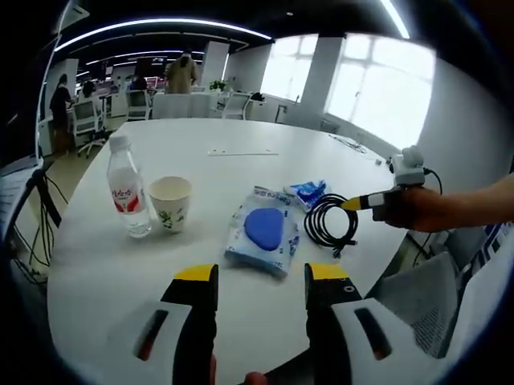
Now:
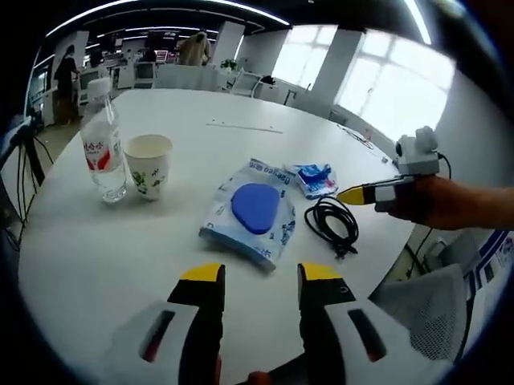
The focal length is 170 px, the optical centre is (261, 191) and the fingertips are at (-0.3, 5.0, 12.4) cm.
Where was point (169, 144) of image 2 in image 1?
[188, 185]
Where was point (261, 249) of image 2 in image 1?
[274, 262]
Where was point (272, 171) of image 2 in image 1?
[274, 195]
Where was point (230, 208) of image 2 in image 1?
[245, 231]
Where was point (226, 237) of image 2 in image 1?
[245, 256]
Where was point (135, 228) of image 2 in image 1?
[166, 257]
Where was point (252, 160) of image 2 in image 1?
[256, 188]
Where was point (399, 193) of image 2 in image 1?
[387, 200]
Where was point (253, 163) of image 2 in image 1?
[257, 190]
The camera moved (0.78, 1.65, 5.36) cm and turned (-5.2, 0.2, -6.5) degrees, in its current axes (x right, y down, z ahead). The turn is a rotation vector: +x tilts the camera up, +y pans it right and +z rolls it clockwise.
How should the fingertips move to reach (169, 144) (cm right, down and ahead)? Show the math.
Match in image 1: (188, 185)
Lens distortion: too large to triangulate
Estimated depth ≈ 19.9 cm
Right of the camera ≈ -12.4 cm
Down from the camera ≈ -6.3 cm
From the fingertips = (right, down, depth) − fingertips = (-12.4, -6.3, 19.9) − (-0.3, 5.0, 12.4) = (-12.1, -11.3, 7.5) cm
Would the fingertips close on that exact spot? no
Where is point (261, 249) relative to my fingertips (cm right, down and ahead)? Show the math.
Match in image 1: (274, 262)
Lens distortion: small
With the camera's turn undone = (274, 262) rotated by (5.2, -0.2, 6.5) degrees = (266, 245)
Shift in x = 266 − 261 = 5 px, too small to triangulate
Estimated depth ≈ 20.7 cm
Right of the camera ≈ 0.0 cm
Down from the camera ≈ 7.5 cm
From the fingertips = (right, down, depth) − fingertips = (0.0, 7.5, 20.7) − (-0.3, 5.0, 12.4) = (0.3, 2.5, 8.3) cm
Would the fingertips close on that exact spot? no
